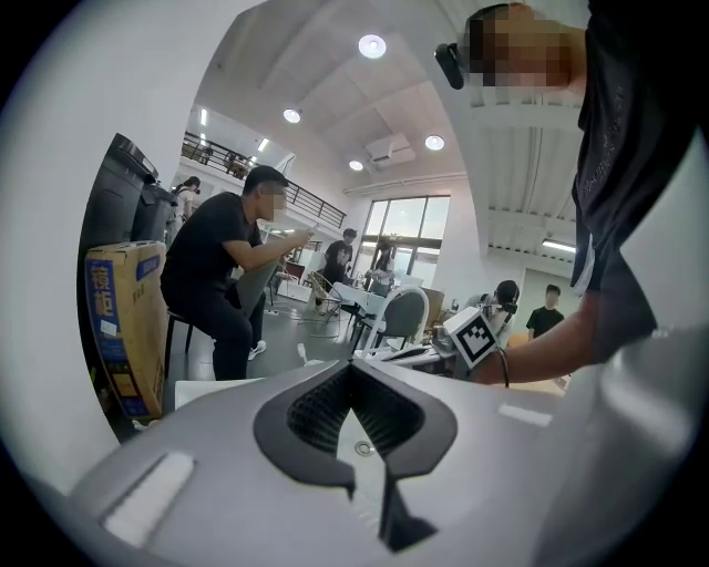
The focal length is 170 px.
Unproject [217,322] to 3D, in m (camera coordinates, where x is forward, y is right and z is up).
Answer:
(0.505, -0.491, -0.153)

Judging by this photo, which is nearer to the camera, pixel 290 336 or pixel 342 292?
pixel 290 336

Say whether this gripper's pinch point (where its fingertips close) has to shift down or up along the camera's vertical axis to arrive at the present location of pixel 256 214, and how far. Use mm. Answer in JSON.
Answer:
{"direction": "up", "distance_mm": 382}

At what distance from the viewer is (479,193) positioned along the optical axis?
1795mm

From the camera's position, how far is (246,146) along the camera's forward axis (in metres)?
3.948

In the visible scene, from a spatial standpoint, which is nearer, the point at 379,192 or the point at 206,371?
the point at 206,371

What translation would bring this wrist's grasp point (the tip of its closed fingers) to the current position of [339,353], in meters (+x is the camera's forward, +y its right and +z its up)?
(1.591, -0.144, -0.726)

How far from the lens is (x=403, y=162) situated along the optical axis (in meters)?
4.912

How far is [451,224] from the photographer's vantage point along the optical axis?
431.4 cm

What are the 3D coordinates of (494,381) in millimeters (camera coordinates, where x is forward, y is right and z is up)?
(203, 236, -167)

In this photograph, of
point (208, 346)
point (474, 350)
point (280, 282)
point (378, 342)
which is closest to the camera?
point (474, 350)

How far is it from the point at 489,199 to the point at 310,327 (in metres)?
3.316

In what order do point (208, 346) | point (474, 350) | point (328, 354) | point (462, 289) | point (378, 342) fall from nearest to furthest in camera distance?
point (474, 350) < point (208, 346) < point (328, 354) < point (378, 342) < point (462, 289)

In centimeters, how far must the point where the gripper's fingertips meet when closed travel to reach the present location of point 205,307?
69.7

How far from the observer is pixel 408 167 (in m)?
4.982

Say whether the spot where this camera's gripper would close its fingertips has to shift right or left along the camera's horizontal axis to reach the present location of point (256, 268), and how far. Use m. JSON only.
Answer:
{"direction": "left", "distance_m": 0.411}

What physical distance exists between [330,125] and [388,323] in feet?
20.649

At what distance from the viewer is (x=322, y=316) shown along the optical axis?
2.875m

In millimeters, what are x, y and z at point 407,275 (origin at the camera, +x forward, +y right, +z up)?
(5118, 1727, 188)

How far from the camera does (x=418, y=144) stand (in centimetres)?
417.0

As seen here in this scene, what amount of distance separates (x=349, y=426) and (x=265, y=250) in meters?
0.684

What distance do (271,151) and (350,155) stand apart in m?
2.897

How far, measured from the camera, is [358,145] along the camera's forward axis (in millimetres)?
4980

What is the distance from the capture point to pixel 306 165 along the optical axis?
5.227 m

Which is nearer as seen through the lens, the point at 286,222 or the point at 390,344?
the point at 390,344

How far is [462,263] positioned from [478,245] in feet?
2.104

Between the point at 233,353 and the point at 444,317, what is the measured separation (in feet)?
14.047
